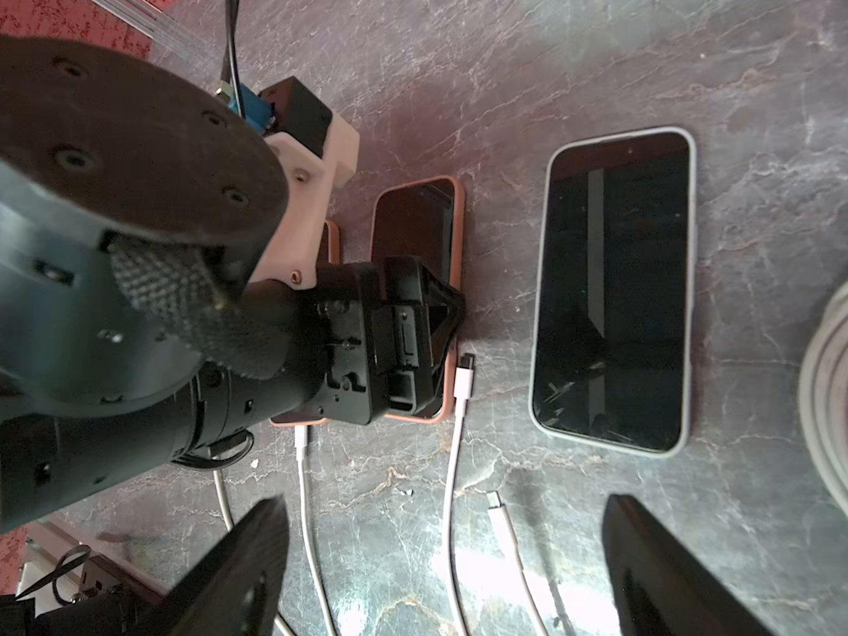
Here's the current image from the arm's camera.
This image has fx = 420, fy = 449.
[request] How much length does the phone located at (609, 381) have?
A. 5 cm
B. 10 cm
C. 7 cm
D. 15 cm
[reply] D
